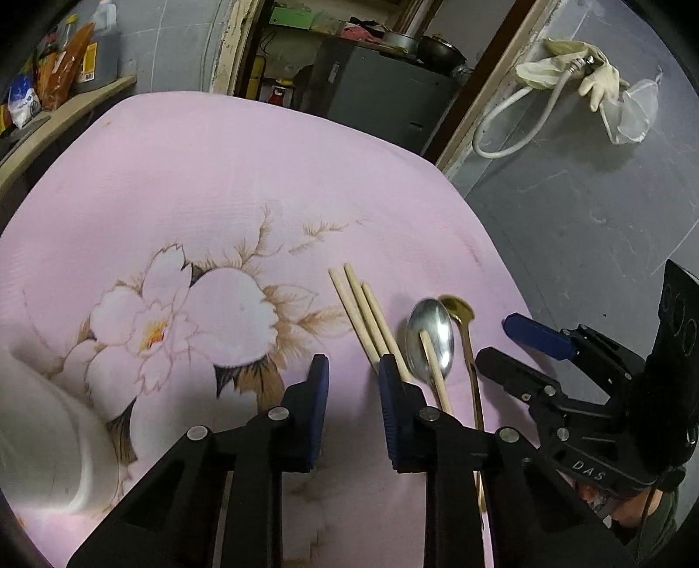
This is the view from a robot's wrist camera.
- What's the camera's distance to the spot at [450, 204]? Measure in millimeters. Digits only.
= 267
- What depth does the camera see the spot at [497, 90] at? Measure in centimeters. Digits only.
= 51.8
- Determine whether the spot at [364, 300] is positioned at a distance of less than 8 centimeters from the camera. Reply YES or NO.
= NO
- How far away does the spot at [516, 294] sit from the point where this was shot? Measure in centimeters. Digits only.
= 22.0
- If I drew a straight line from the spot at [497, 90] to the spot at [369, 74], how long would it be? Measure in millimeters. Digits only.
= 469
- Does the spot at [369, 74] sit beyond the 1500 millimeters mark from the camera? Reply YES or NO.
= NO
